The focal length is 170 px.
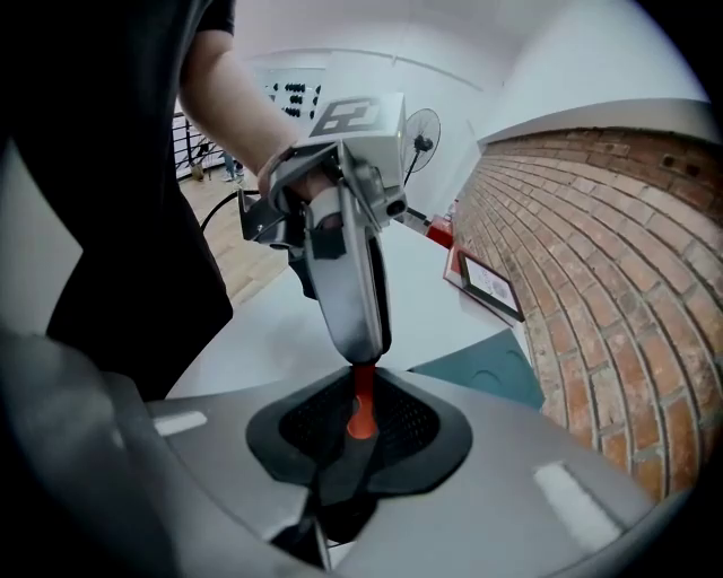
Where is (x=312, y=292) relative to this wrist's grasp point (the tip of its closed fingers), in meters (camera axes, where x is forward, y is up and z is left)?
(0.050, 0.045, 0.043)

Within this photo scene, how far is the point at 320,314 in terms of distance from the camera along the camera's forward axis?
239 millimetres

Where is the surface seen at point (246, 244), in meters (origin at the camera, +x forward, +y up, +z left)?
(1.208, 0.324, 0.966)

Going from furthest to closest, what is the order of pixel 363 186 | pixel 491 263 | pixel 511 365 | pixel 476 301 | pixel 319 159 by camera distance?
1. pixel 491 263
2. pixel 476 301
3. pixel 511 365
4. pixel 363 186
5. pixel 319 159

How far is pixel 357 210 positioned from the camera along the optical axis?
0.316ft

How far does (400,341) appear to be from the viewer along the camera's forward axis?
0.832 ft

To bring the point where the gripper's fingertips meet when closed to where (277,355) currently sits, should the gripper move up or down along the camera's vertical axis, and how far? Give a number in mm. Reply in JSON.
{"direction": "down", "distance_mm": 33}

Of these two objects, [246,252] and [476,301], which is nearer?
[476,301]

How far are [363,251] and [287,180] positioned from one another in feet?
0.211

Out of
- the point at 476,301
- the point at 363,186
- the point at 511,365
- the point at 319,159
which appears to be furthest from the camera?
the point at 476,301

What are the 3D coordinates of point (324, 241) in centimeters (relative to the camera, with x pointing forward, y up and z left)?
(8.8, 2.3, 2.2)

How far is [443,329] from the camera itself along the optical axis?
298 millimetres

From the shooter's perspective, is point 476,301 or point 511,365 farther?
point 476,301

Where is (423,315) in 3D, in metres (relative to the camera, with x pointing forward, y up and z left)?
(0.302, -0.058, -0.106)

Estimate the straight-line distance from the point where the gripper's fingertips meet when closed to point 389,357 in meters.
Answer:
0.141

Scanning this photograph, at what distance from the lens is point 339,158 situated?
8.1cm

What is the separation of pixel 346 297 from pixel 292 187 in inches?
3.42

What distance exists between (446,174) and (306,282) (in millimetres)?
2792

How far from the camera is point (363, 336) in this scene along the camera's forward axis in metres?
0.089

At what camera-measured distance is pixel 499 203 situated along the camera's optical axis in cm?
84.7

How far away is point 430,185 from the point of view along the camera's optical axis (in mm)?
2283

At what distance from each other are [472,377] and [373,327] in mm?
174

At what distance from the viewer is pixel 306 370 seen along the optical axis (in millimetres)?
184

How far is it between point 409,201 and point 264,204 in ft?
9.459

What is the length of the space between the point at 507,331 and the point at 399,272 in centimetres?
24.0

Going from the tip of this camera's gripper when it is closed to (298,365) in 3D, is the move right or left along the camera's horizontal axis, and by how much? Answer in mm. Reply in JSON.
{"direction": "left", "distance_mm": 73}

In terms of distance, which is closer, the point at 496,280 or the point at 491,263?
the point at 496,280
